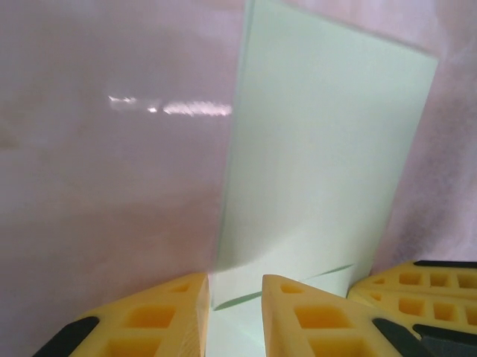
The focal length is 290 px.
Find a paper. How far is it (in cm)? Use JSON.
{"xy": [332, 96], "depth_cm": 10.1}
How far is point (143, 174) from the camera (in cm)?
7.4
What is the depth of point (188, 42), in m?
0.07
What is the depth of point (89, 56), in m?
0.06
